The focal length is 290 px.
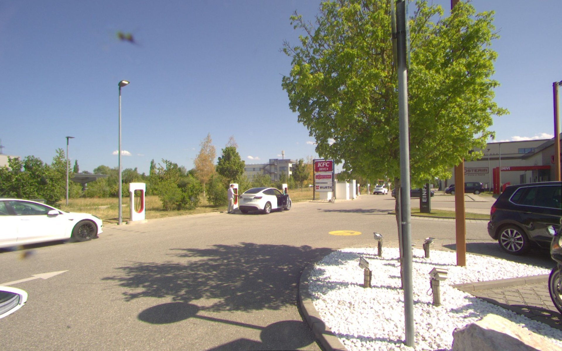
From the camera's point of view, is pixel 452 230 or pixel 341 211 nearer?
pixel 452 230

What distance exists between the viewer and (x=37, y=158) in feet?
40.7

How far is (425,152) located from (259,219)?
11.5 metres

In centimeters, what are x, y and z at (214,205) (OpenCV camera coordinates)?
(-499, 178, 2145)

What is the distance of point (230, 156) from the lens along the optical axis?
93.6 ft

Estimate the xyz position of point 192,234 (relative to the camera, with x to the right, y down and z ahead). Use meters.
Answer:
(-3.08, 1.78, 9.99)

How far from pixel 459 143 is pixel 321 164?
91.4ft

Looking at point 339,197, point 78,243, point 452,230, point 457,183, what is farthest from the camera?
point 339,197

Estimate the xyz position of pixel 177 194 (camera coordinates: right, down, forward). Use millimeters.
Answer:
(-6480, 797, 17906)

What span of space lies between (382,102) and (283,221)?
387 inches

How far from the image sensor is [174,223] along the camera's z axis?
13578 mm

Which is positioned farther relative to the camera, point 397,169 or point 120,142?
point 120,142

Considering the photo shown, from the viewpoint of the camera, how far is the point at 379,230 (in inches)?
391

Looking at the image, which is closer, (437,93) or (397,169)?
(437,93)

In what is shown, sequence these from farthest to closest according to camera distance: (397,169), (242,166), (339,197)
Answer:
(339,197)
(242,166)
(397,169)

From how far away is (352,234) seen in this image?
29.7ft

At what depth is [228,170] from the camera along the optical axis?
2849cm

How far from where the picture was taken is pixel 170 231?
10886 mm

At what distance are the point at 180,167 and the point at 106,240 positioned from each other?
37.2 m

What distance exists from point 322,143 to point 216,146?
41.2 m

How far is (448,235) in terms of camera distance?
895 centimetres

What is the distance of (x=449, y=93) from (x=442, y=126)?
0.33 m

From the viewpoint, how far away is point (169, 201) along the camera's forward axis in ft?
57.8
